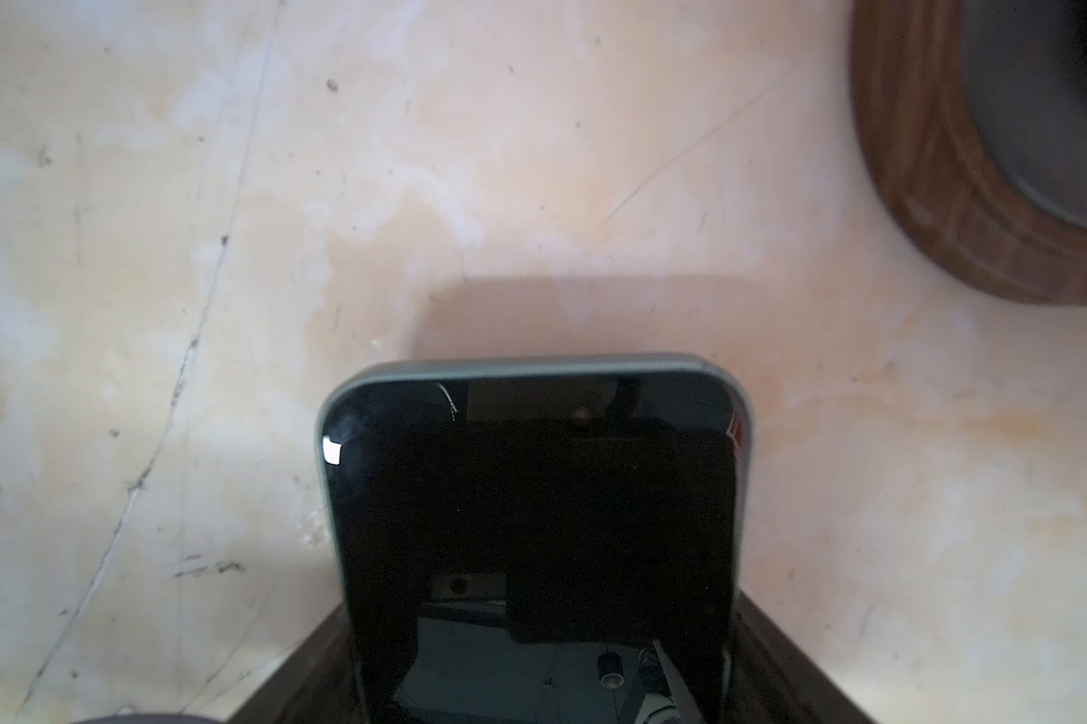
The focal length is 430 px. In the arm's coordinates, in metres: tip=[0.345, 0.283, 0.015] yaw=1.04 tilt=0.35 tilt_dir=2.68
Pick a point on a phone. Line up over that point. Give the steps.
Phone: pixel (565, 637)
Where the gripper would land: (537, 622)
Error right in the image: about 0.005 m
Error up in the image: about 0.007 m, after correcting for the viewing angle (in raw pixels, the point is below the landing spot)
Image right, in the arm's axes = (cos(yaw), sin(yaw)) = (cos(1.04), sin(1.04)) = (0.506, 0.862)
Image up, in the arm's axes = (-sin(yaw), cos(yaw)) = (-0.862, 0.506)
Move = error right * image right + error up * image up = 0.005 * (0.506, 0.862) + 0.007 * (-0.862, 0.506) = (-0.004, 0.008) m
Goal = tip + move = (0.345, 0.283) + (-0.004, 0.008) = (0.341, 0.291) m
Distance to move = sqrt((-0.004)^2 + 0.008^2) = 0.009 m
Lined up to begin with (within 0.02 m)? 0.009 < 0.02, so yes
